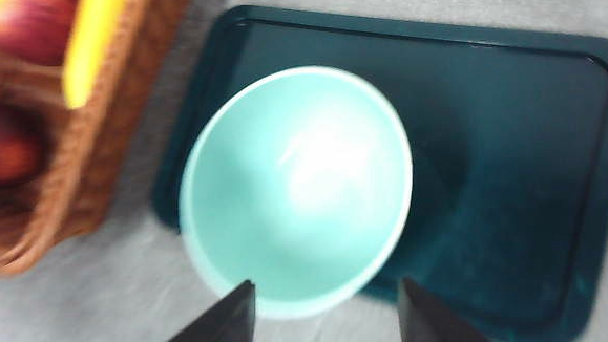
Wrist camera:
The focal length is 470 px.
[request] To open up the sideways distance to the plum, should the arm shift right or left as seen by the wrist camera?
[reply] right
[request] If the plum slid a bit rightward in the camera's view, would the room between it and the gripper become larger or smaller?
[reply] smaller
